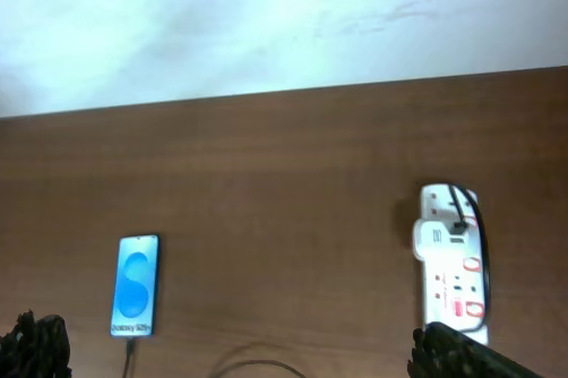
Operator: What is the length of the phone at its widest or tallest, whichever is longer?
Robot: At full length, the phone measures close to 157mm.
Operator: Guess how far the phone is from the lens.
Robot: Seen from the camera, the phone lies at a depth of 581mm.
